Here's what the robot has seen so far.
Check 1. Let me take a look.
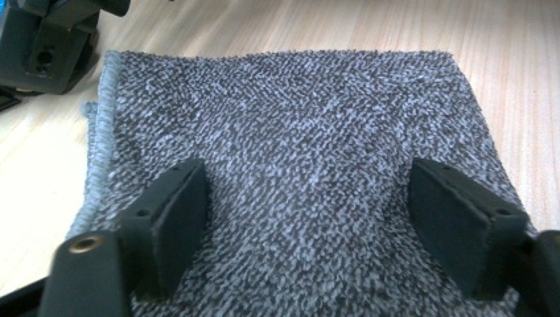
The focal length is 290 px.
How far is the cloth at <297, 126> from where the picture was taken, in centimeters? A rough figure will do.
11 cm

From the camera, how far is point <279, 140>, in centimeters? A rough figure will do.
11 cm

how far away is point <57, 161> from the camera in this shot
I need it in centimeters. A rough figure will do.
12 cm

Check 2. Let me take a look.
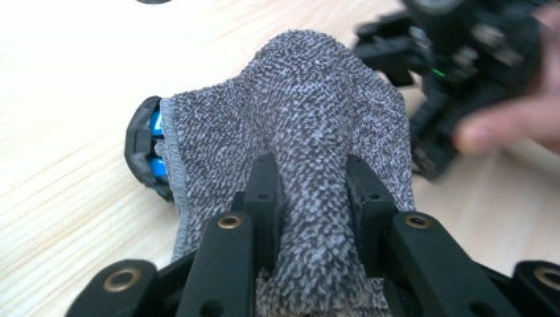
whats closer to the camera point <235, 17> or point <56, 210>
Point <56, 210>

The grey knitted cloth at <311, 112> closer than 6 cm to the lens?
No

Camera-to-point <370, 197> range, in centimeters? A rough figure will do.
7 cm

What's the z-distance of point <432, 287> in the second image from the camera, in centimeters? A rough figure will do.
5 cm

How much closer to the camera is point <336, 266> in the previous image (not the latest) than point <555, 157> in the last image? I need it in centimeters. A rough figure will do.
14 cm

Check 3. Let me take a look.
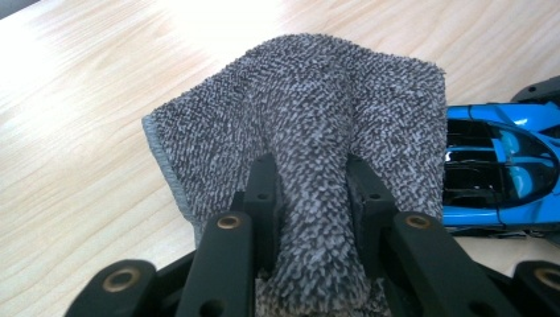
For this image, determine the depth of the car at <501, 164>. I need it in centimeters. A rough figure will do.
13 cm

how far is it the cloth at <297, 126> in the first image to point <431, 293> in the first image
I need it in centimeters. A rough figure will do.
7 cm

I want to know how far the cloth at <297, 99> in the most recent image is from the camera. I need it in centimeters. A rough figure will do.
9 cm

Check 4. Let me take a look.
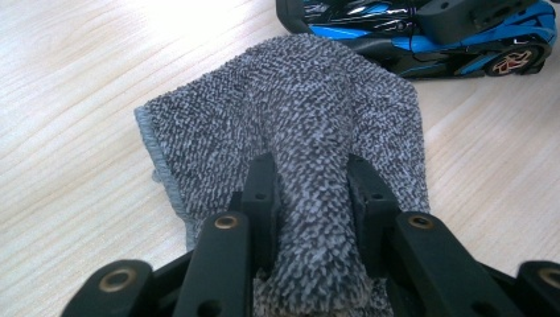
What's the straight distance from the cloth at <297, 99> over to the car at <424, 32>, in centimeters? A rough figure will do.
9 cm

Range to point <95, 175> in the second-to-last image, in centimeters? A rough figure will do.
18 cm

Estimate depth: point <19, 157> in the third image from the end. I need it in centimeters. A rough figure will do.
19 cm

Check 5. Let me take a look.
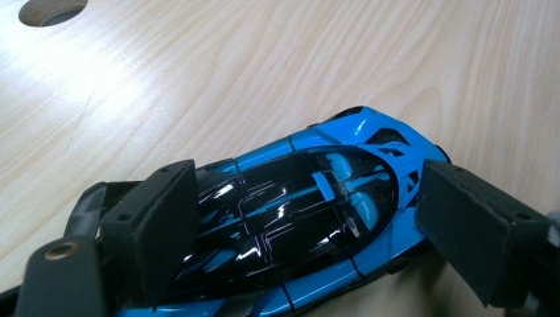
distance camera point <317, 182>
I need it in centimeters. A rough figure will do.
10 cm

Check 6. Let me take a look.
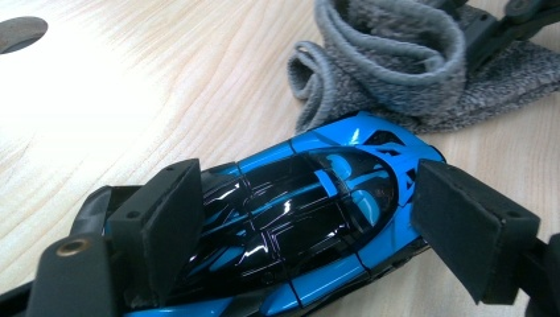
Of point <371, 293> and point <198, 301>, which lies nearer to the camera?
Point <198, 301>

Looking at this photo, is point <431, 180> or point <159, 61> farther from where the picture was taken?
Point <159, 61>

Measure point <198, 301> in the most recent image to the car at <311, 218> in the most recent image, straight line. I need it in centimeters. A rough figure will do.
4 cm

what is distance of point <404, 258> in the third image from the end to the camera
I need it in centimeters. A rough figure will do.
6 cm

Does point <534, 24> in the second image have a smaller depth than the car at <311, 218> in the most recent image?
No

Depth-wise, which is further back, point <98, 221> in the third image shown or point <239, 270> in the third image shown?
Point <98, 221> in the third image shown

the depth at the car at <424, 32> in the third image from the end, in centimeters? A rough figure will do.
14 cm

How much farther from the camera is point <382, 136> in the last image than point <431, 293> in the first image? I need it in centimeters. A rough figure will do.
4 cm

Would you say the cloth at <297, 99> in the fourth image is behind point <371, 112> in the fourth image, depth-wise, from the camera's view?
No

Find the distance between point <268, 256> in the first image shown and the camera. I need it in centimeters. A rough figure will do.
9 cm

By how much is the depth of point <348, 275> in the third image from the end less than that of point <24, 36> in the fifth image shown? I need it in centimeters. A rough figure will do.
13 cm

